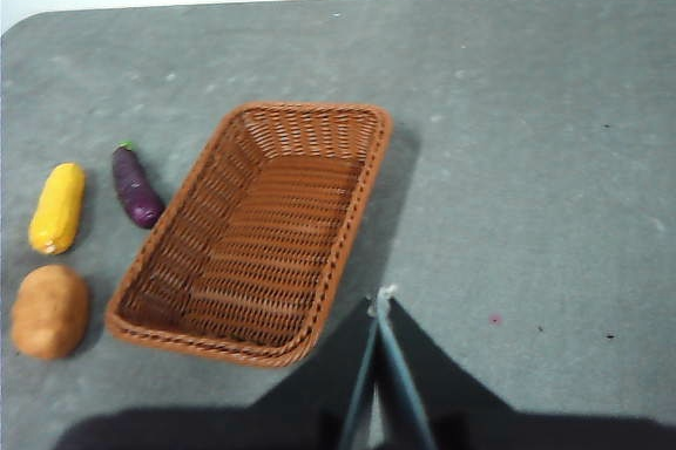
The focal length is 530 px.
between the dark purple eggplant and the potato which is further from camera dark purple eggplant
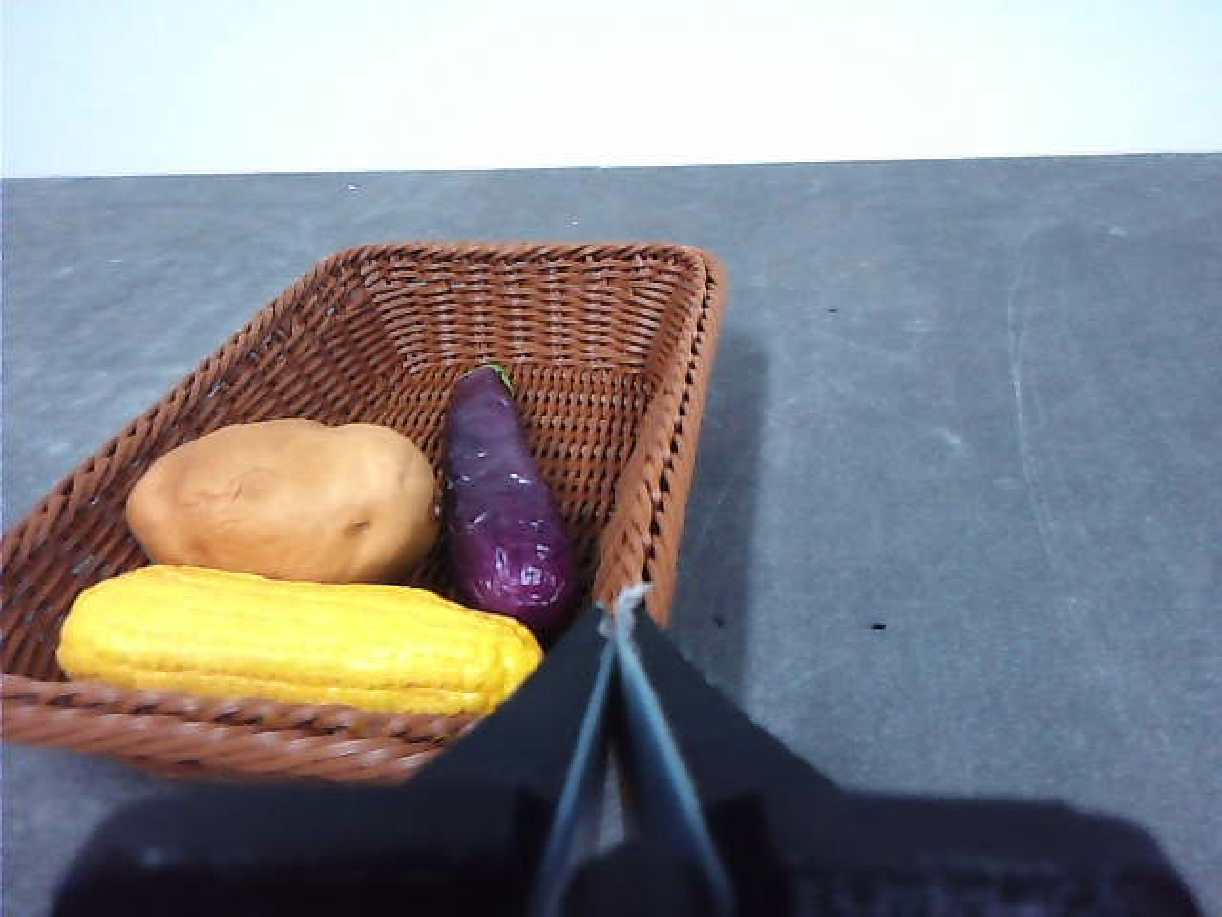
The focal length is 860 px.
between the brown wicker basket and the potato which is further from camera brown wicker basket
